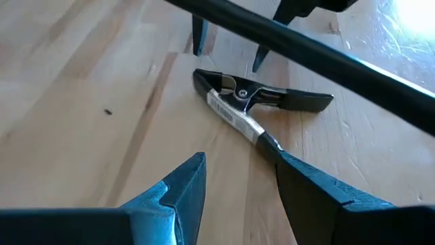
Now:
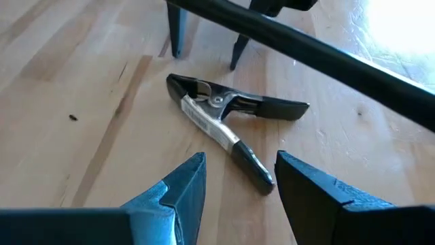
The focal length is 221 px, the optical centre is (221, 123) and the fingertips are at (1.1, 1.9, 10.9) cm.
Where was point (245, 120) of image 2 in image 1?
[269, 112]
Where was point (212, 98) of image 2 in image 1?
[237, 91]
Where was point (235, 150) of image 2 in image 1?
[260, 141]
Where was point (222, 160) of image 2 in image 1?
[247, 150]
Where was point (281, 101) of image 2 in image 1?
[305, 93]
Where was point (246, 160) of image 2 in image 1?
[271, 150]
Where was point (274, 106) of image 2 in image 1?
[297, 98]
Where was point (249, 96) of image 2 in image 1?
[272, 89]
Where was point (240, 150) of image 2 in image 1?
[265, 141]
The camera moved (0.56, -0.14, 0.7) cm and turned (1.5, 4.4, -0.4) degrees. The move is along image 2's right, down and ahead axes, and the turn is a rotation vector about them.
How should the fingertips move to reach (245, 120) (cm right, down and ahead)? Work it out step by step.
Match in image 1: (269, 112)
Lens distortion: small
Corrected for the turn = (269, 112) rotated by (-1.5, -4.4, 0.4) degrees = (252, 118)
Parallax in x = 252 - 245 = 7 px, too small to triangulate
Depth by eye ≈ 17.2 cm
Right of the camera = (x - centre x) · depth / focal length = (245 - 221) · 17.2 / 221 = 1.9 cm
Down from the camera = (y - centre y) · depth / focal length = (120 - 123) · 17.2 / 221 = -0.2 cm
Offset = (right, down, depth) - fingertips = (1.9, -0.2, 17.2) - (1.1, 1.9, 10.9) = (0.8, -2.1, 6.3) cm
Between the fingers? no
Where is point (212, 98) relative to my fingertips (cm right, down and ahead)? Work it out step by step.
Match in image 1: (237, 91)
Lens distortion: small
Corrected for the turn = (237, 91) rotated by (-1.5, -4.4, 0.4) degrees = (220, 97)
Parallax in x = 220 - 212 = 8 px, too small to triangulate
Depth by eye ≈ 15.5 cm
Right of the camera = (x - centre x) · depth / focal length = (212 - 221) · 15.5 / 221 = -0.6 cm
Down from the camera = (y - centre y) · depth / focal length = (98 - 123) · 15.5 / 221 = -1.8 cm
Offset = (right, down, depth) - fingertips = (-0.6, -1.8, 15.5) - (1.1, 1.9, 10.9) = (-1.7, -3.7, 4.6) cm
Between the fingers? no
